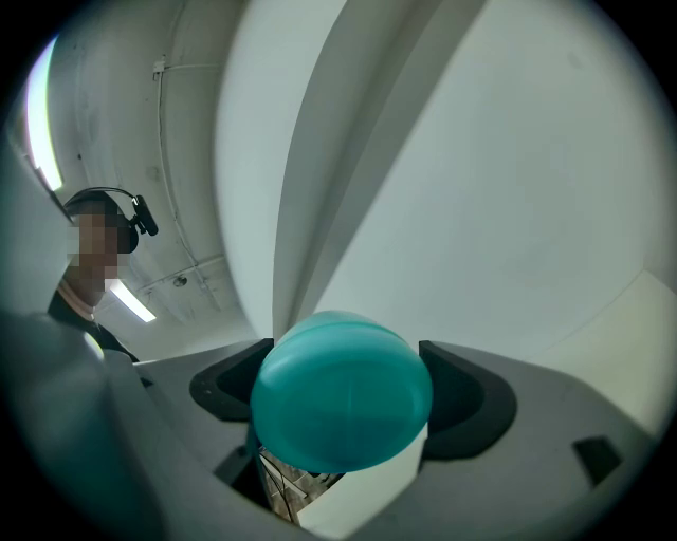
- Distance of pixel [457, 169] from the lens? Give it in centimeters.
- 21.9 cm.
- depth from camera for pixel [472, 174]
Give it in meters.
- 0.206 m.
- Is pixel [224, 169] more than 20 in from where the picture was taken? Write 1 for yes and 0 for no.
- 1
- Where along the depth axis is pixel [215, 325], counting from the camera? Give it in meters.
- 2.633 m.
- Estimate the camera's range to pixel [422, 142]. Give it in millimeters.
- 238 mm.
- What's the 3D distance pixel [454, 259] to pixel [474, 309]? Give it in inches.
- 4.8 in.
